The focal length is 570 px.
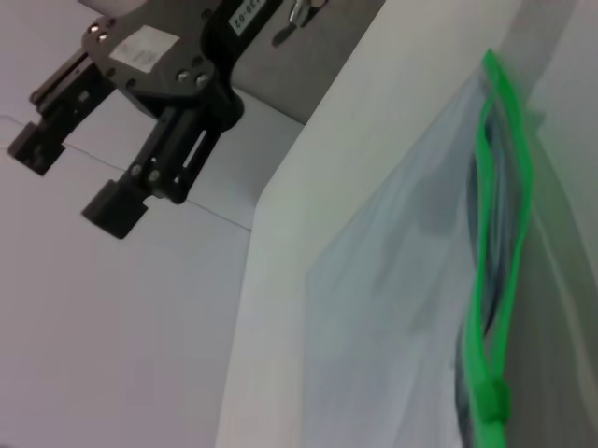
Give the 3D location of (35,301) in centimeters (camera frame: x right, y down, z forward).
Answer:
(-28.7, 8.5, 64.3)

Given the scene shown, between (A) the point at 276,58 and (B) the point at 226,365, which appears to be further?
(A) the point at 276,58

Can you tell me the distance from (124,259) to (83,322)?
10.4 centimetres

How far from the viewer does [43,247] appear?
2.252ft

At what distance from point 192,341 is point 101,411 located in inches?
5.56

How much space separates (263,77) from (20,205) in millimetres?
541

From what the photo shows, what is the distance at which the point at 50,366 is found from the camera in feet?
2.004

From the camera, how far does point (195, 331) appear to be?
28.58 inches

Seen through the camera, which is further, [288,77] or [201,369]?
[288,77]

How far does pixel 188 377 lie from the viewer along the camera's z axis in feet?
2.241

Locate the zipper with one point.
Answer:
(505, 215)

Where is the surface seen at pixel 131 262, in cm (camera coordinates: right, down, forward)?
(-20.8, 4.7, 73.6)

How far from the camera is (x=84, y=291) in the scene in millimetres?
680

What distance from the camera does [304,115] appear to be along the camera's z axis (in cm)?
113.2

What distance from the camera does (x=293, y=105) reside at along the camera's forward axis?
3.677 feet

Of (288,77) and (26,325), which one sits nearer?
(26,325)

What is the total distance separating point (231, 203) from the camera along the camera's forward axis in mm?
893
